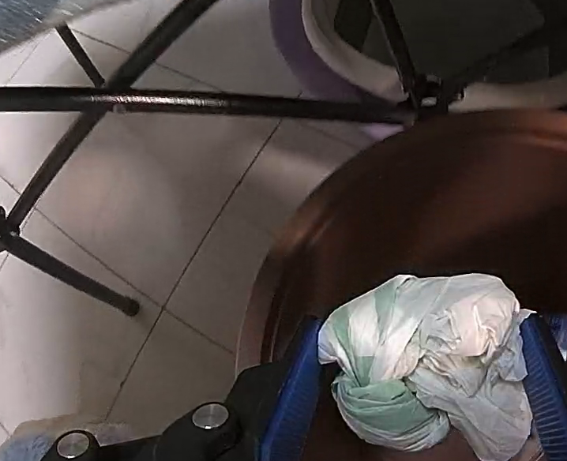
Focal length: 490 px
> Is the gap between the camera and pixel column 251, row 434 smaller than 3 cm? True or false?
False.
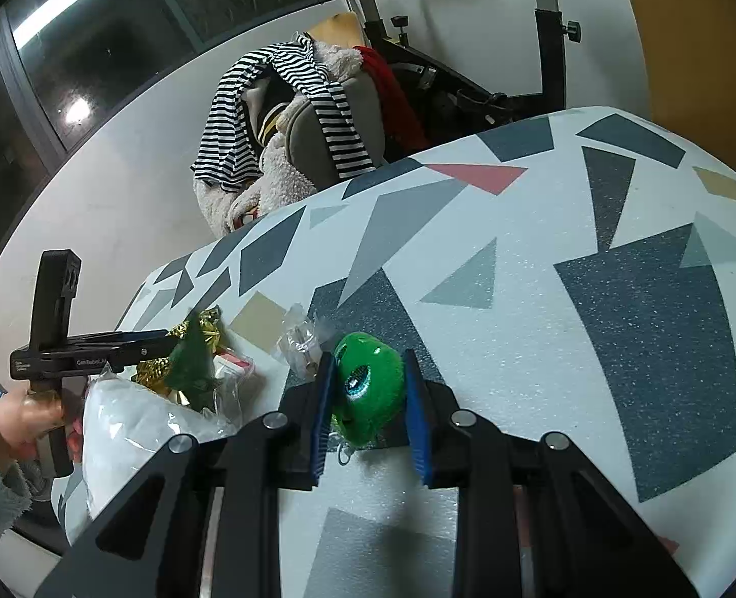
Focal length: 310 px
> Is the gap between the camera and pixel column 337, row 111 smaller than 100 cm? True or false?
True.
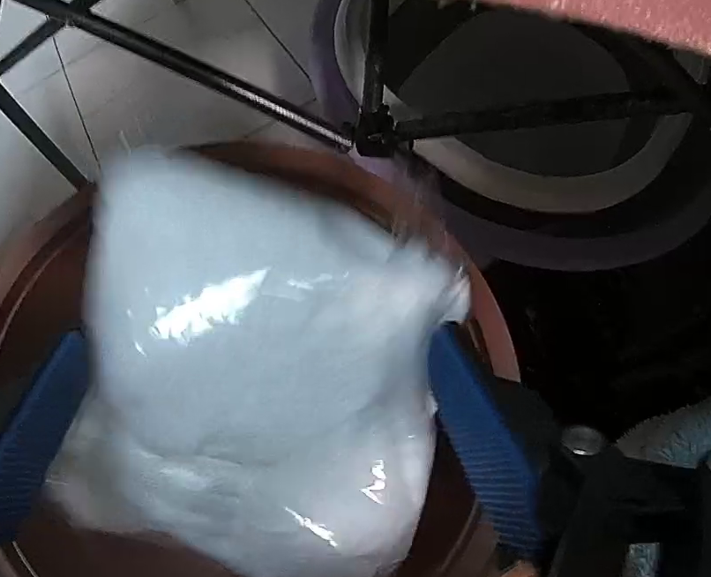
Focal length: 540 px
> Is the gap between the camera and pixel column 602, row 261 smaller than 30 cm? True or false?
False.
